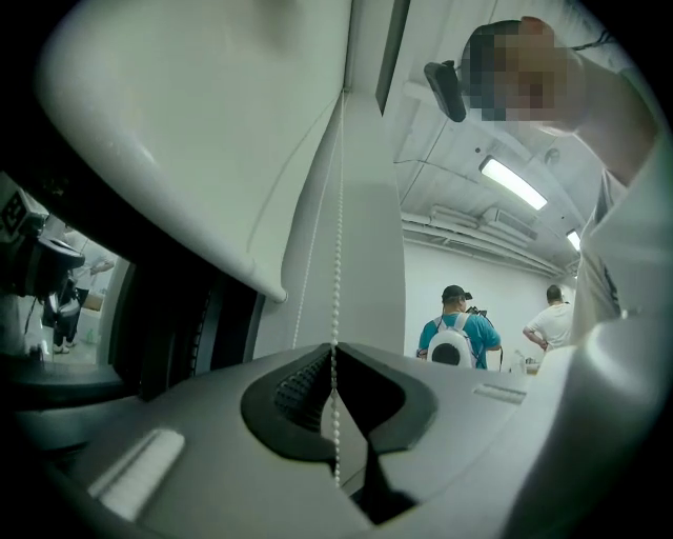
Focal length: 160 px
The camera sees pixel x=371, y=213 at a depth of 0.310 metres.
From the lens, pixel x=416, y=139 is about 1.221 metres away.
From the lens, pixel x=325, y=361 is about 0.092 metres away.
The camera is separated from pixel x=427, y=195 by 1.855 metres.
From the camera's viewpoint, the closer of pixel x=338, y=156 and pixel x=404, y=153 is pixel x=338, y=156.
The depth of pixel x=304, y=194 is 0.319 metres.
